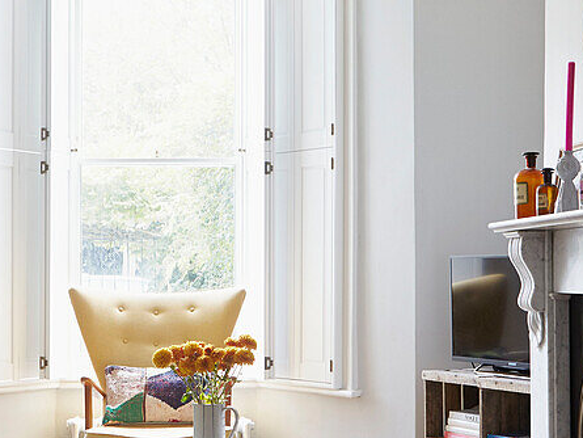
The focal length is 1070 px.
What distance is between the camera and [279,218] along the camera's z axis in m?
5.50

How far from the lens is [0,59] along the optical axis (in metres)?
5.26

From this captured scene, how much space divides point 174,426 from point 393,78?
1.94 metres

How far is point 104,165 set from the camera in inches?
226

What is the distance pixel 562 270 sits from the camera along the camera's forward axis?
364cm

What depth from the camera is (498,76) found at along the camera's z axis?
519 cm

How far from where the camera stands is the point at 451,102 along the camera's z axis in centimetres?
515

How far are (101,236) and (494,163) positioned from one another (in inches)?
81.7

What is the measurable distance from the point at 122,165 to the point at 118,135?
0.17 m

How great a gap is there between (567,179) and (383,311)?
1756 millimetres

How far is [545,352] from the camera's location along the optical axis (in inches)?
147

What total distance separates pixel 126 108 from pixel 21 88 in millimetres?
630

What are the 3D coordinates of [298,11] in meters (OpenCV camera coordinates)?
(0.03, -1.05, 5.52)

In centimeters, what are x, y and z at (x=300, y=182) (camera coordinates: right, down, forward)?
(4, -18, 546)

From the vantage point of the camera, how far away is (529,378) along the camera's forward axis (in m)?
4.31

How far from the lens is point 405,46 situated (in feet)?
17.0

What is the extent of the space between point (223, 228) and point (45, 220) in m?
0.98

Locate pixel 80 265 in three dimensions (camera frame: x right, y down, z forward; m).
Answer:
(-1.14, 0.25, 5.70)
